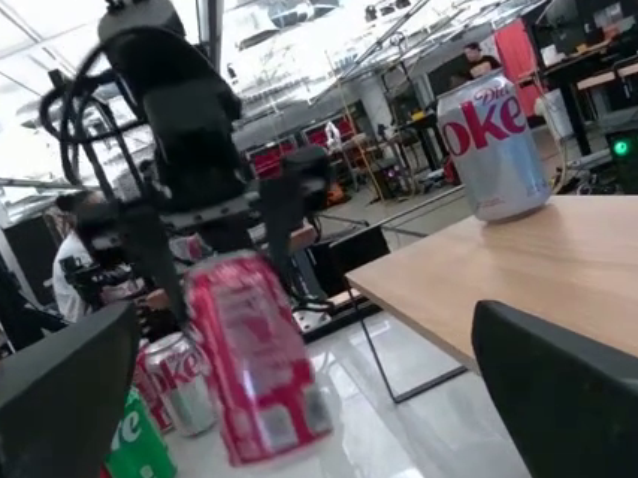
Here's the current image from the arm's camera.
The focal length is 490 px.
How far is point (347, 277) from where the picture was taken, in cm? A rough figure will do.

Estimated at 48cm.

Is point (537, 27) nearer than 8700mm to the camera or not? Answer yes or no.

Yes

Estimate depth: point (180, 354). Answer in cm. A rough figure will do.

61cm, roughly.

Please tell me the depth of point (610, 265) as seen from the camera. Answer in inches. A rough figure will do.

It's roughly 12in from the lens.

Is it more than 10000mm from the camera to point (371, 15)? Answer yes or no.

No

